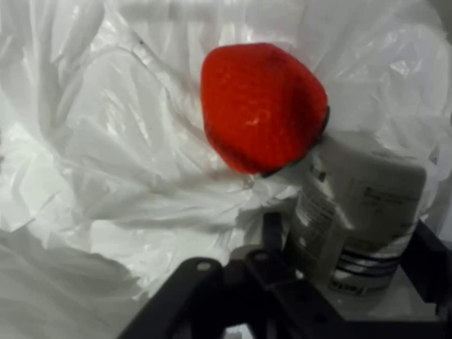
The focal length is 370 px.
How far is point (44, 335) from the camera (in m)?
0.151
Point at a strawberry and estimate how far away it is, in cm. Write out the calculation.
Position in the image: (263, 92)
Edges: (259, 43), (269, 172)
Apparent size = √((269 - 259)² + (172 - 43)²) = 129 px
Actual size ≈ 4.4 cm
Depth = focal length · actual size / apparent size = 370 · 4.4 / 129 = 12.6 cm
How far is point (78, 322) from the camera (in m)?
0.169
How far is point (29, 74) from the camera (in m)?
0.139
